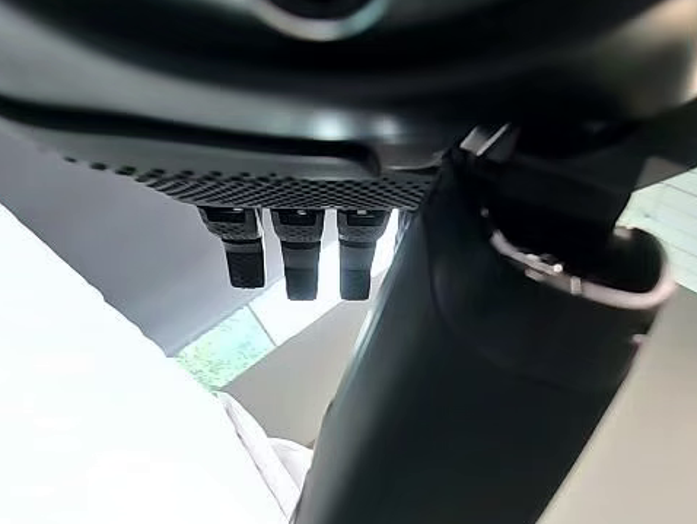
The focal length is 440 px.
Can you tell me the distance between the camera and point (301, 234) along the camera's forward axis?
17.8cm

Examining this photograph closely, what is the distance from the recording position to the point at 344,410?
0.073 meters

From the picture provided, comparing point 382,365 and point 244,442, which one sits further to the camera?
point 244,442

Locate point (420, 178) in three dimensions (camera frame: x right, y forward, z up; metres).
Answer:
(0.012, 0.077, 0.014)

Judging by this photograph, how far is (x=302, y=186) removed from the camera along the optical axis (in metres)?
0.083

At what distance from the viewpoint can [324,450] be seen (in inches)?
3.09

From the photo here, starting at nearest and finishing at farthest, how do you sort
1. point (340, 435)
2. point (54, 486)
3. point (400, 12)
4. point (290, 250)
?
point (400, 12)
point (340, 435)
point (290, 250)
point (54, 486)

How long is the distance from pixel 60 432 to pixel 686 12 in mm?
470

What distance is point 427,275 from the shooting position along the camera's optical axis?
0.062 meters

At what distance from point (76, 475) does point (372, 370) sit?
40.0cm

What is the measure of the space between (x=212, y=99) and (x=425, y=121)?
0.086 ft

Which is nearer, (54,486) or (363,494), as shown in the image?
(363,494)

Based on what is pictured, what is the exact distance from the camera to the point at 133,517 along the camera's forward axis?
38.0 centimetres

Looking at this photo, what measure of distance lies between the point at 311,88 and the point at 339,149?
0.035ft

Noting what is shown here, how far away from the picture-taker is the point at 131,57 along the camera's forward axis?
50 mm

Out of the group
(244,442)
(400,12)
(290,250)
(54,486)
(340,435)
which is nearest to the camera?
(400,12)

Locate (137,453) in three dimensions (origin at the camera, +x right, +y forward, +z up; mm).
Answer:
(-234, 470, -212)

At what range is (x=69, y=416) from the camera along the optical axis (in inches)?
15.95

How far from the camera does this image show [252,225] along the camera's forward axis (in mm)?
154

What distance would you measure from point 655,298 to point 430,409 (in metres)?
0.030

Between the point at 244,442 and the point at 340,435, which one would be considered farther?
the point at 244,442

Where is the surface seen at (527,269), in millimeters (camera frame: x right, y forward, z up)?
(22, 55, -1)
